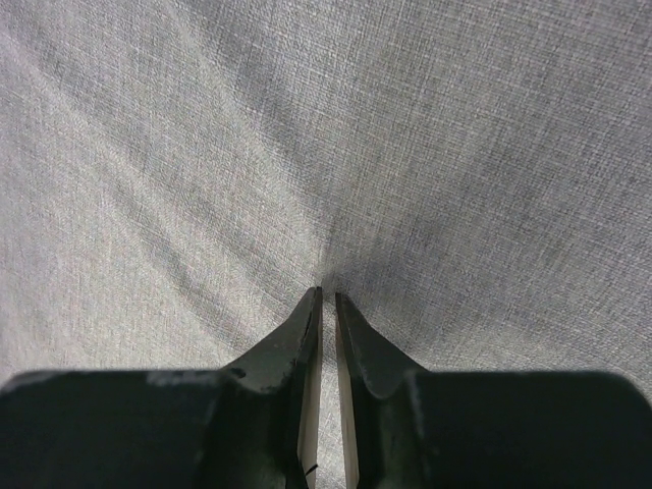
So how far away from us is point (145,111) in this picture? Around 152 millimeters.
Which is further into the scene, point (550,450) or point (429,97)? Point (429,97).
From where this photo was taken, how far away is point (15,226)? Around 211 millimeters.
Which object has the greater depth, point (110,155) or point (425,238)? Point (110,155).
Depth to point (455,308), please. Around 136 millimeters.
